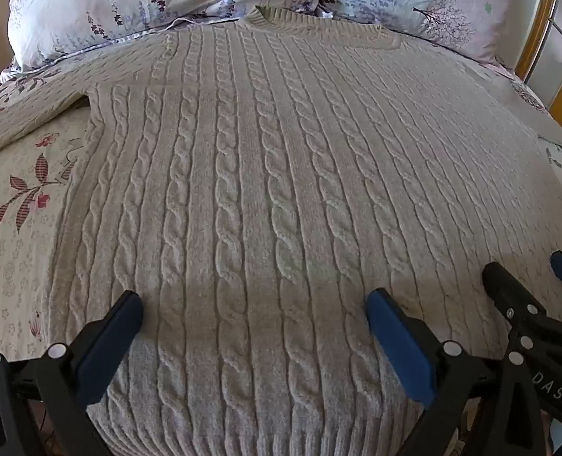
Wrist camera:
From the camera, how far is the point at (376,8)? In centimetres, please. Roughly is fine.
~30 cm
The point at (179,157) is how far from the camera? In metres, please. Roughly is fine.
~0.15 m
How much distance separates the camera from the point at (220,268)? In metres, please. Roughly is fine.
~0.12 m
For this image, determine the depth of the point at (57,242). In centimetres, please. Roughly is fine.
~11 cm
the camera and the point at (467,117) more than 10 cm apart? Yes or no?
yes
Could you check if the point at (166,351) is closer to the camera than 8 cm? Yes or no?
no
